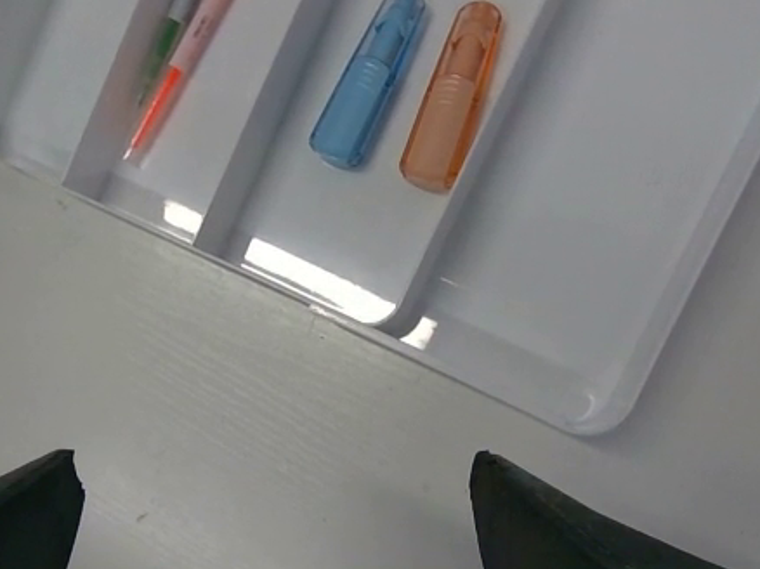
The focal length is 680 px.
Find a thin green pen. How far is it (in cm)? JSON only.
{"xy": [158, 47], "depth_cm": 35.1}
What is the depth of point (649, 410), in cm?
29.6
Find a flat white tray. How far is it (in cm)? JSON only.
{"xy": [632, 177], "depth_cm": 29.6}
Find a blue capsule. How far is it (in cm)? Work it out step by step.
Location: (365, 80)
Opposite edges: (347, 65), (396, 88)
Apparent size = sqrt((396 - 347)**2 + (88 - 65)**2) = 54 px
True size ~ 2.5 cm
Distance from the camera = focal length * true size / apparent size = 680 * 2.5 / 54 = 31.5 cm
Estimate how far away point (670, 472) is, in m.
0.293
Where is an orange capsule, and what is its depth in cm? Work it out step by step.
Location: (450, 96)
Opposite edges: (422, 187), (491, 4)
Apparent size = sqrt((491 - 422)**2 + (187 - 4)**2) = 196 px
True size ~ 8.8 cm
Distance from the camera = focal length * true size / apparent size = 680 * 8.8 / 196 = 30.5 cm
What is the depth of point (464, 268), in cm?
31.5
